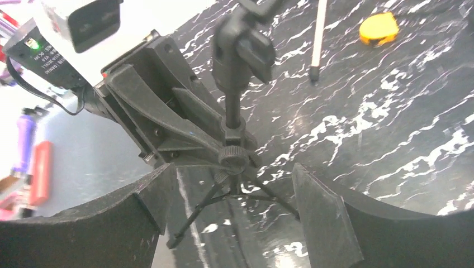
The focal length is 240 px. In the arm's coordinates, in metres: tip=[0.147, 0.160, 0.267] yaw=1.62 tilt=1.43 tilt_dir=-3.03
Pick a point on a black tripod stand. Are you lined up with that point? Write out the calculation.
Black tripod stand: at (244, 54)
Spot straight below the gripper: (308, 232)
Error right in the picture ~ 0.030 m (measured in the arm's xy plane; from this camera angle, the point appears left of the landing spot)
Error up in the picture ~ 0.029 m
Picture right, in the arm's axes = (cos(yaw), sin(yaw)) = (cos(1.62), sin(1.62)) = (-0.049, 0.999)
Picture up, in the arm's axes = (-sin(yaw), cos(yaw)) = (-0.999, -0.049)
Move = error right * picture right + error up * picture up = 0.030 * (-0.049, 0.999) + 0.029 * (-0.999, -0.049) = (-0.030, 0.029) m
Target = tip + move = (0.147, 0.160) + (-0.030, 0.029) = (0.117, 0.189) m
Distance to move = sqrt((-0.030)**2 + 0.029**2) = 0.042 m
Lined up (within 0.02 m)? 0.042 >= 0.02, so no
